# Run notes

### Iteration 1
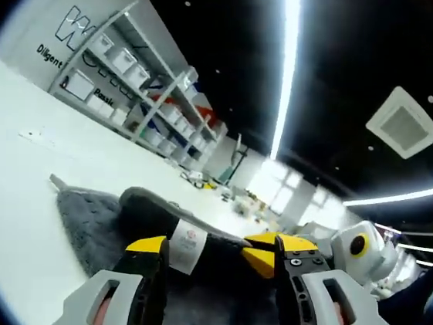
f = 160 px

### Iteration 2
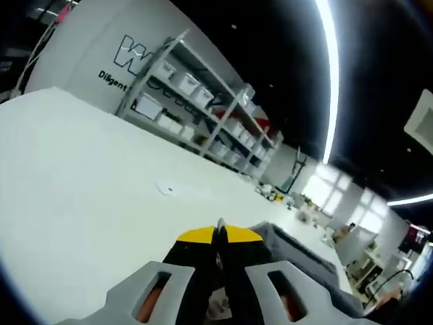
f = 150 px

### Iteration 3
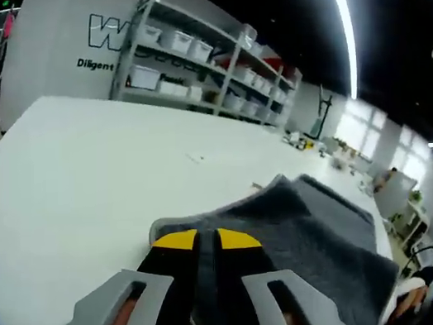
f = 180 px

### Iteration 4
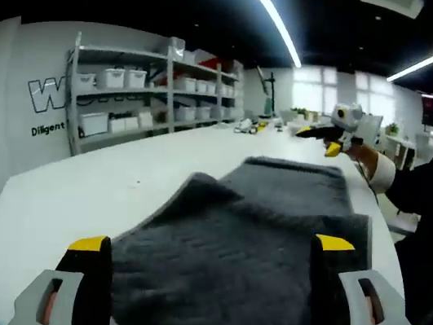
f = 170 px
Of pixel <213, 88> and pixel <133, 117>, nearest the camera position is pixel <133, 117>.
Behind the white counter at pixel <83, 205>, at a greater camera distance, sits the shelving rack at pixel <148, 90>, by 1.8 m.
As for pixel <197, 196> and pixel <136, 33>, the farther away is pixel <136, 33>.
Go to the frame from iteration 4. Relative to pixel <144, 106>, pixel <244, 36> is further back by 0.4 m.
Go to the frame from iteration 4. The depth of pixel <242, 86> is 5.1 m.
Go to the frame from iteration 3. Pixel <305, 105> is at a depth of 5.2 m.
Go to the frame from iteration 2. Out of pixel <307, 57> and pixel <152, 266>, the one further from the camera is pixel <307, 57>.
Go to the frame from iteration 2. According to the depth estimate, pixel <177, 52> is 1.8 m from the camera.
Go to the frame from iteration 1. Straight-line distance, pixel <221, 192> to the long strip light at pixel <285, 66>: 1.8 m.
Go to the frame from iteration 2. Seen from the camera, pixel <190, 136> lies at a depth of 2.7 m.
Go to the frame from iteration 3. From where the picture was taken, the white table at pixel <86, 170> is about 0.2 m away.
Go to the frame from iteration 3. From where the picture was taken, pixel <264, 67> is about 3.1 m away.
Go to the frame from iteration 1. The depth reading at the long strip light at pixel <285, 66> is 1.7 m.
